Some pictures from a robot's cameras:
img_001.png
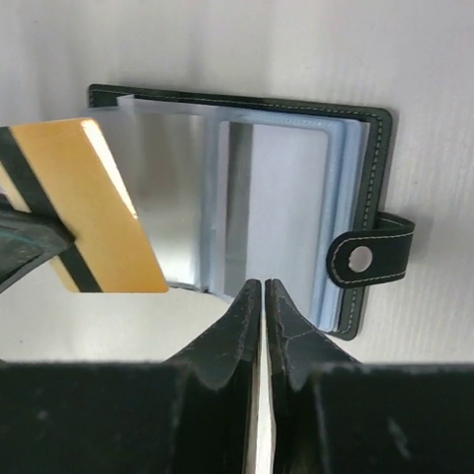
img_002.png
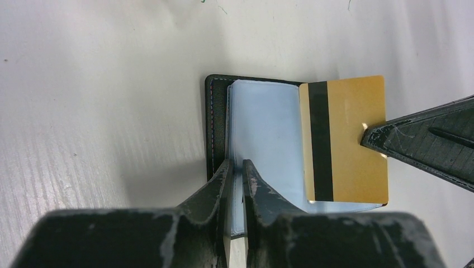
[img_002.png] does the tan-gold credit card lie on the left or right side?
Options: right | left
right
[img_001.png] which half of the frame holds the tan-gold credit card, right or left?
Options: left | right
left
